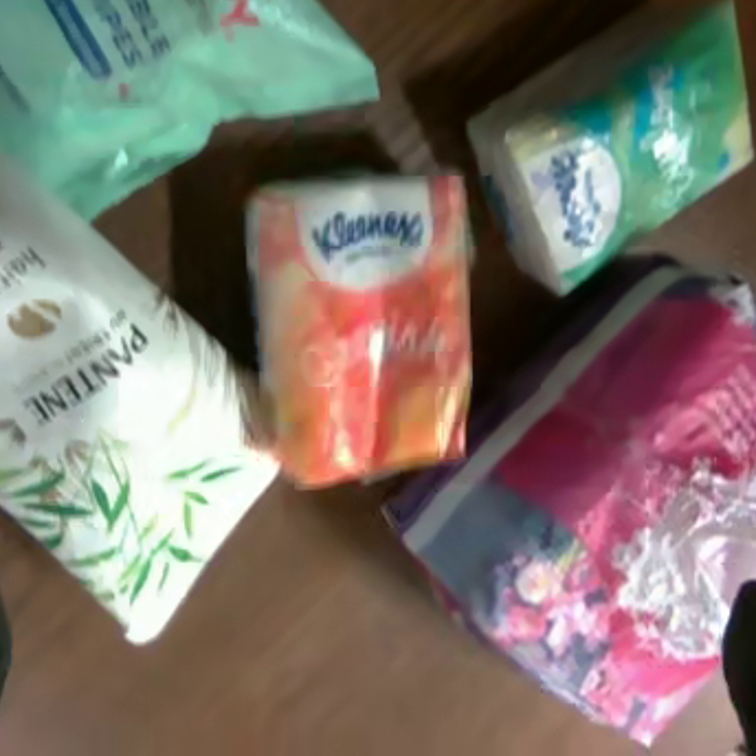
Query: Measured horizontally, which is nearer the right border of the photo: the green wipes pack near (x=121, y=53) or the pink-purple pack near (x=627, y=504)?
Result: The pink-purple pack
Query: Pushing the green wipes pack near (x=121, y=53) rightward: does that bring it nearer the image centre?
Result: Yes
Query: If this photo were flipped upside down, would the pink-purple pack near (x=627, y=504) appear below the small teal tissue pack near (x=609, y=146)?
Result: No
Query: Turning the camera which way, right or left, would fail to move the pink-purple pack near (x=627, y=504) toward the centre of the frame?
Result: Left
